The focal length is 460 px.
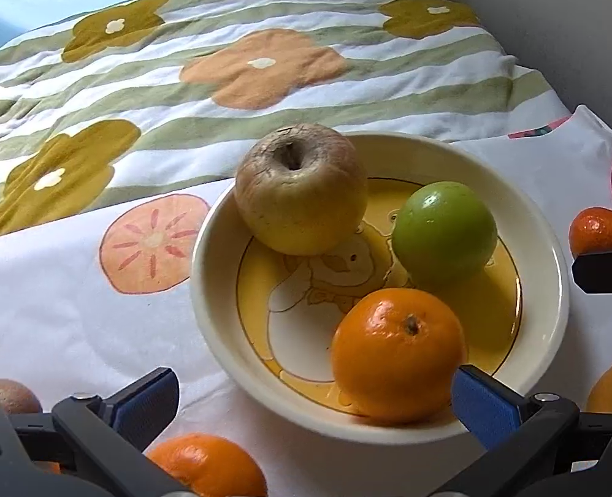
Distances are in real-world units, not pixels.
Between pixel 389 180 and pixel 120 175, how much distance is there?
41.6cm

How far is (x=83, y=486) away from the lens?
0.059m

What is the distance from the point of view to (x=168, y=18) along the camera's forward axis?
92.7cm

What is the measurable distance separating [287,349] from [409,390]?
0.250 ft

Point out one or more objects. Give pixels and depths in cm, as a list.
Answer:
- green apple (445, 234): 22.0 cm
- wrinkled apple (302, 187): 21.9 cm
- large orange (398, 354): 17.5 cm
- yellow bowl (550, 273): 22.2 cm

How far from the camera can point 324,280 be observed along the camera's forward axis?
25.6 centimetres

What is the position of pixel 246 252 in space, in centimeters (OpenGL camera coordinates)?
(-3.5, -0.2, -26.6)

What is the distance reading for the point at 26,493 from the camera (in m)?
0.054

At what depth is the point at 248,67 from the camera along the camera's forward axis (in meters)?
0.766

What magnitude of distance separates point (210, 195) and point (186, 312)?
9.5 centimetres

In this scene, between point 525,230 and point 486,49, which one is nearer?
point 525,230

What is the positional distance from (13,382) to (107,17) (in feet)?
3.497

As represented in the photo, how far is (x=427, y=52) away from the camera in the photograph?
762 millimetres

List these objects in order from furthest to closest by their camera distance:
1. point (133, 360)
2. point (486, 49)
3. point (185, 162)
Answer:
point (486, 49)
point (185, 162)
point (133, 360)

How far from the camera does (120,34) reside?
91.6 centimetres

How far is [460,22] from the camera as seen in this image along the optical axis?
2.692ft

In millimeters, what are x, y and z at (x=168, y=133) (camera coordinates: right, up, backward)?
(-204, 173, -646)

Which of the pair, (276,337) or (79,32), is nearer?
(276,337)
